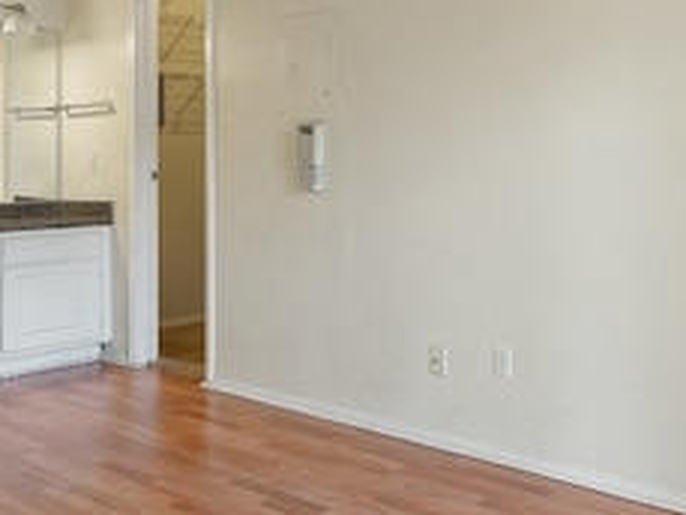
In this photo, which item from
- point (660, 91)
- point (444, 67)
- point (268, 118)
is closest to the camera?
point (660, 91)

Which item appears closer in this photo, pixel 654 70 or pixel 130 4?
pixel 654 70

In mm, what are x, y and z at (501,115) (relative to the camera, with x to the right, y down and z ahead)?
(625, -559, 3316)

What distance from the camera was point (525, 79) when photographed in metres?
3.22

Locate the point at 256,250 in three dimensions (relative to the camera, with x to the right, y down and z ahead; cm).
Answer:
(-40, -6, 442)

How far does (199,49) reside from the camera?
6213 mm

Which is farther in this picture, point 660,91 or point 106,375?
point 106,375

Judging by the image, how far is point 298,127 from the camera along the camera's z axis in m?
4.12

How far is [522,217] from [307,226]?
121 cm

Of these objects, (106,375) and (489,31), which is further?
(106,375)

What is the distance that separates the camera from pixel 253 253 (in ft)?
14.6

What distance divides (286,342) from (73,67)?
7.84 feet

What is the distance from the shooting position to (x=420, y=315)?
3.71 m

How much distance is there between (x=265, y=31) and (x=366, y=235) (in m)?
1.17

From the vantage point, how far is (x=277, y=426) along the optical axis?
13.2 ft

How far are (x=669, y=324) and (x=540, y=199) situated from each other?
26.0 inches

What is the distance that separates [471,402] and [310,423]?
84 centimetres

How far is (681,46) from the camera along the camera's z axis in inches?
109

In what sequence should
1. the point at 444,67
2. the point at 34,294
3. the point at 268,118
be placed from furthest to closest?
the point at 34,294 → the point at 268,118 → the point at 444,67

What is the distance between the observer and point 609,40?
9.68 ft

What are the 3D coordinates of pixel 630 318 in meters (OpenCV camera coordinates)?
(1.02, 0.21, 3.01)

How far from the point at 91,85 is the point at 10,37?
2.84 feet

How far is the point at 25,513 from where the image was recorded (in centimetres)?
319
